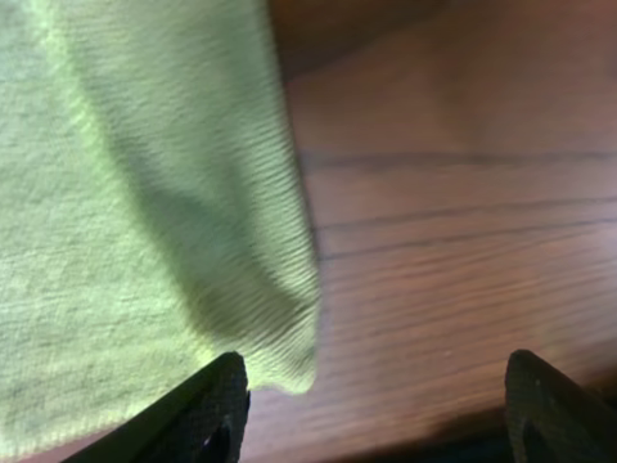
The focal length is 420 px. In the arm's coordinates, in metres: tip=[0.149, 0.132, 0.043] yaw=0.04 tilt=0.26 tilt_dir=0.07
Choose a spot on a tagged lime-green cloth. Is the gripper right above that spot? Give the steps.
Tagged lime-green cloth: pixel (139, 269)
Spot straight below the gripper: (330, 264)
Offset right in the picture ~ -0.060 m
Offset up in the picture ~ 0.006 m
Picture right, in the arm's axes = (cos(yaw), sin(yaw)) = (cos(0.04), sin(0.04)) = (0.999, 0.040)
Picture up, in the arm's axes = (-sin(yaw), cos(yaw)) = (-0.040, 0.999)
Move = offset right * picture right + offset up * picture up = -0.060 * (0.999, 0.040) + 0.006 * (-0.040, 0.999) = (-0.060, 0.004) m
Target = tip + move = (0.149, 0.132) + (-0.060, 0.004) = (0.089, 0.136) m
Length of the move = sqrt((-0.060)**2 + 0.004**2) = 0.060 m
Lined up (within 0.02 m)? 0.060 >= 0.02, so no
